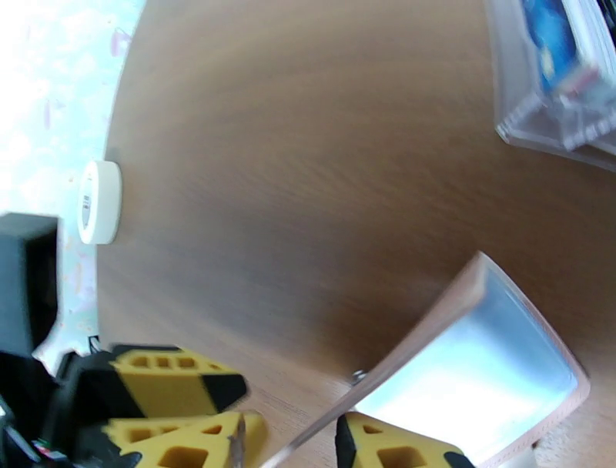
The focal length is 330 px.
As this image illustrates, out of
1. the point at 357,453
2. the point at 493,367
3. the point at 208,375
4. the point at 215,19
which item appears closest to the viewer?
the point at 357,453

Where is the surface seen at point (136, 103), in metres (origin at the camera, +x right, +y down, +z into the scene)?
(-0.220, -0.198, 0.347)

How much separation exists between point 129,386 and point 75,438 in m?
0.042

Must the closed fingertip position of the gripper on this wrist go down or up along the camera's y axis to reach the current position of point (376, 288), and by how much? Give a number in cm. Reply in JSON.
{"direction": "up", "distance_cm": 3.2}

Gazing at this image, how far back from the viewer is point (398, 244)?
0.152 meters

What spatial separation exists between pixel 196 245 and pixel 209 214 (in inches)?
1.17

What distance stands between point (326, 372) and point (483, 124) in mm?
157

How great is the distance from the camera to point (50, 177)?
0.401 metres

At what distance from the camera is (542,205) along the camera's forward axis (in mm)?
108

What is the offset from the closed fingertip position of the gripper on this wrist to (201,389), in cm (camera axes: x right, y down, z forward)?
(-5.0, 1.4, 4.6)

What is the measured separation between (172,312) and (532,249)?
0.937 feet

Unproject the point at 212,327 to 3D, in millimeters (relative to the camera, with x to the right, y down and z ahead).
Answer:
(-72, 58, 245)

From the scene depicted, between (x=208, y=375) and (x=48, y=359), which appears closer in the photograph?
(x=208, y=375)

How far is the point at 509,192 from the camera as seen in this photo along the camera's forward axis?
4.62 inches

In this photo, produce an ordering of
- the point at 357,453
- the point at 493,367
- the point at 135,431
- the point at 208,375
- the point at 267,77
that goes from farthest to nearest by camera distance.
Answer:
1. the point at 267,77
2. the point at 208,375
3. the point at 493,367
4. the point at 135,431
5. the point at 357,453

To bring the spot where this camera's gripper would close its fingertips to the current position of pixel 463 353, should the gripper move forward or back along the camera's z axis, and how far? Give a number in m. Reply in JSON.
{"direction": "forward", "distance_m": 0.031}

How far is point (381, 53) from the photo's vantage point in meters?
0.149

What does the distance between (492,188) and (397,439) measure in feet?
0.359

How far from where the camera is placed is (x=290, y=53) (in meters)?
0.189

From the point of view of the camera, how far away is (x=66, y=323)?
47.1cm

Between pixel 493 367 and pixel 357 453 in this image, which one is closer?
pixel 357 453

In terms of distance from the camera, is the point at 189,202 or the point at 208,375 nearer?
the point at 208,375

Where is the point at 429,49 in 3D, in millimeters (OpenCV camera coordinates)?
(65, -106, 132)

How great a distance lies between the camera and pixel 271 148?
0.201m

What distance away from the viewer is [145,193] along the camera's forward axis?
0.317m

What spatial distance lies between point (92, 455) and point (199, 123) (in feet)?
0.834

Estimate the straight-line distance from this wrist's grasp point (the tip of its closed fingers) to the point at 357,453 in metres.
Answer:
0.025
